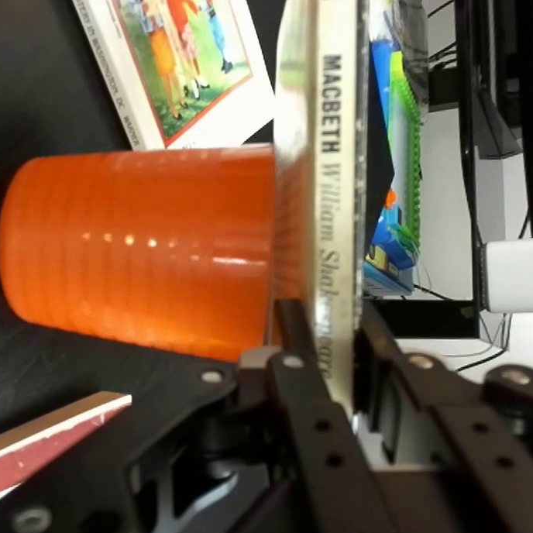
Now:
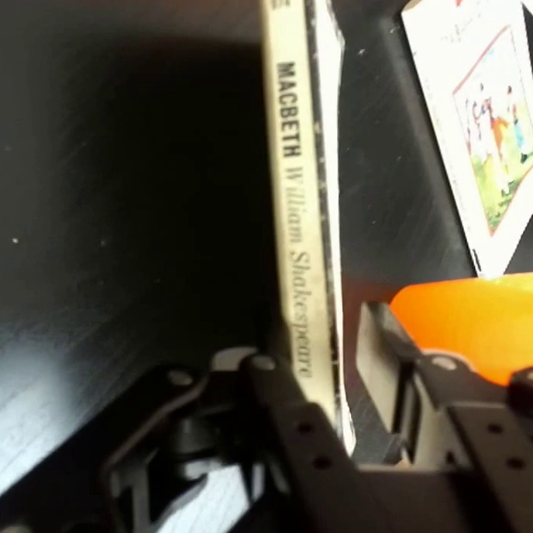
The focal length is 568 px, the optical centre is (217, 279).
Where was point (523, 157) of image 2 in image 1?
[226, 65]
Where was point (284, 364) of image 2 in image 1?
on the gripper
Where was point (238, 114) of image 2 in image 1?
out of view
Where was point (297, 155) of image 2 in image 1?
out of view
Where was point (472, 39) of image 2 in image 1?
out of view
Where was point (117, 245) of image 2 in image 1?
out of view
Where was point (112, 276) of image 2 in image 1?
out of view
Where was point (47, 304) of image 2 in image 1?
out of view
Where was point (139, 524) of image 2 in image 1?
on the gripper
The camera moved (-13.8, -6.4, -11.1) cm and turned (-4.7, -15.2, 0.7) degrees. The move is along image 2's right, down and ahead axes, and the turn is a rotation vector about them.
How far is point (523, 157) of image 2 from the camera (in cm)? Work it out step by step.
In image 1: (226, 65)
Lens distortion: small
Corrected for the turn = (226, 65) rotated by (4.7, 15.2, -0.7) degrees = (381, -1)
Disparity in y = -1 - 157 = -158 px
Pixels from centre = -1 - 279 = -280 px
Depth = (focal length · move down - pixels from centre · move ahead) / disparity = (568 · (-6.4) - (-280) · (-11.1)) / (-158) = (-3635.2 - 3108) / (-158) = -6743.2 / (-158) = 42.7 cm
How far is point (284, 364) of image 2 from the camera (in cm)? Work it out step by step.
In image 1: it moves with the camera, so can't triangulate
Estimated depth ≈ 12.8 cm
